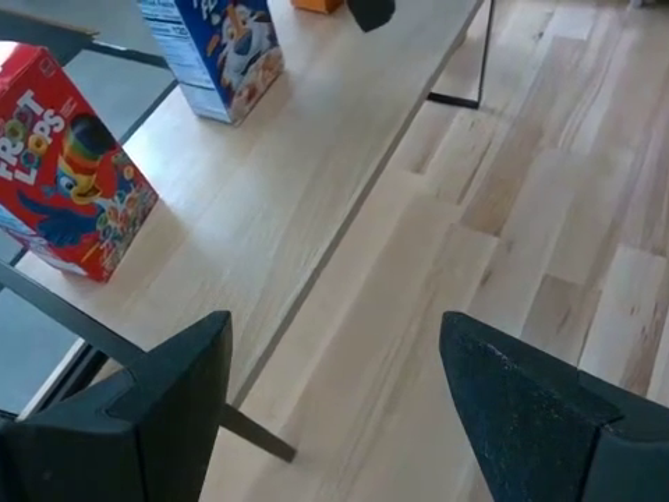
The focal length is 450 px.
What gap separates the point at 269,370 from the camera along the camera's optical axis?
0.385m

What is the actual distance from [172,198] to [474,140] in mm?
321

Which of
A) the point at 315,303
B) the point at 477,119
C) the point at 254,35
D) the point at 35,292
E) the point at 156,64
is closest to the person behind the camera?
the point at 35,292

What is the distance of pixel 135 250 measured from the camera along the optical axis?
284 millimetres

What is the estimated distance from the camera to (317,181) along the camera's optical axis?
11.45 inches

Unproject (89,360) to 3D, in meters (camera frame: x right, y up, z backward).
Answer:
(-0.223, -0.099, -0.393)

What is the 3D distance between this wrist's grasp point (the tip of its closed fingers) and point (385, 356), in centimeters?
27.8

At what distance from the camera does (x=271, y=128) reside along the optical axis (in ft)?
1.061

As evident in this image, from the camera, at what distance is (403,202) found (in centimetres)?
45.3

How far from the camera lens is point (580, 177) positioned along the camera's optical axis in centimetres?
43.6

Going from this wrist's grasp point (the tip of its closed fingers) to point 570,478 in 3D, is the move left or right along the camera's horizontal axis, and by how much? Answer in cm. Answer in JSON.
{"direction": "right", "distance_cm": 3.1}

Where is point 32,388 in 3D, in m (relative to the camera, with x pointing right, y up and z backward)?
(-0.952, -0.433, -1.343)

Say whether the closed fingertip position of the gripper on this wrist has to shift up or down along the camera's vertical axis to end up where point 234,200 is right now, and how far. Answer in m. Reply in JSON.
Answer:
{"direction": "up", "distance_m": 0.053}

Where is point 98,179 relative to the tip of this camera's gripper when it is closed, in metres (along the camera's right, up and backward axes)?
(-0.139, 0.062, -0.142)

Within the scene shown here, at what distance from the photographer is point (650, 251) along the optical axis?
1.275 feet

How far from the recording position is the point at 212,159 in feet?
1.038

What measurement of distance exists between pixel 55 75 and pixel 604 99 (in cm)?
49.7

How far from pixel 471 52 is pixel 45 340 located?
1.523m

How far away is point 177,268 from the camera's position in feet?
0.893

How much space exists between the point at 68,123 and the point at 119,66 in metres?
2.359

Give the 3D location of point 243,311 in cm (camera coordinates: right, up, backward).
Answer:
(-5.2, -3.4, -25.0)

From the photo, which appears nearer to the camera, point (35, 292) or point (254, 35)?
point (35, 292)

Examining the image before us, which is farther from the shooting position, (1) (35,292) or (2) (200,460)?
(1) (35,292)

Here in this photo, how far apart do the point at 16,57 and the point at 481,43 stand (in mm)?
507

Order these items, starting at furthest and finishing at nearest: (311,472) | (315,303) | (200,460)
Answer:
(315,303), (311,472), (200,460)

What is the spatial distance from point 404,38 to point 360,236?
0.177 metres

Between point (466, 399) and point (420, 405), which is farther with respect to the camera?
point (420, 405)
